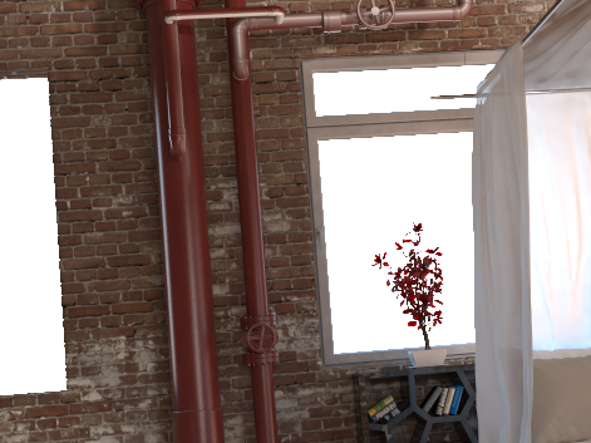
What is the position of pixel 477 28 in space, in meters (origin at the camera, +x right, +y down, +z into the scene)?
(1.06, -1.13, 6.54)

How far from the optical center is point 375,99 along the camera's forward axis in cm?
653

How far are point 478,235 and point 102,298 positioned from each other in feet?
7.49

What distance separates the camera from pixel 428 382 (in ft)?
20.4

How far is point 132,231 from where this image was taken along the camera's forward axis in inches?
246

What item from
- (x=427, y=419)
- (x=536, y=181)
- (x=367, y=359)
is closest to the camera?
(x=536, y=181)

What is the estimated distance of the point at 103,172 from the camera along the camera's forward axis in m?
6.28

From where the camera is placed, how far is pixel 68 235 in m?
6.22

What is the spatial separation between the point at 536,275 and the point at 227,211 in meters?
1.96

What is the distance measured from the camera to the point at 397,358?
6307mm

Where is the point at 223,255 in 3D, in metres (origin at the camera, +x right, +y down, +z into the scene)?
(-0.40, 0.19, 6.25)

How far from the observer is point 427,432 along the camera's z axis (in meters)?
5.89

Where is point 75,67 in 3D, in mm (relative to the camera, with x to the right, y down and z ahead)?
(-1232, -860, 6356)

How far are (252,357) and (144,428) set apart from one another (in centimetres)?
75

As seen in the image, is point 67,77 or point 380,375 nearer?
point 380,375

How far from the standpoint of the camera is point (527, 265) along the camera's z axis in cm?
426

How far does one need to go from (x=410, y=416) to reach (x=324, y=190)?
1.39 meters

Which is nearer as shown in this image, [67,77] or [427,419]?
[427,419]

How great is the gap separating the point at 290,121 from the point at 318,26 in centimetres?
58

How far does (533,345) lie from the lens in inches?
197

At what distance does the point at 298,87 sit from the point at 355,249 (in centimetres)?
99

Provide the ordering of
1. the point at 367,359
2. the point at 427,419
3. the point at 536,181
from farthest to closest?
the point at 367,359
the point at 427,419
the point at 536,181
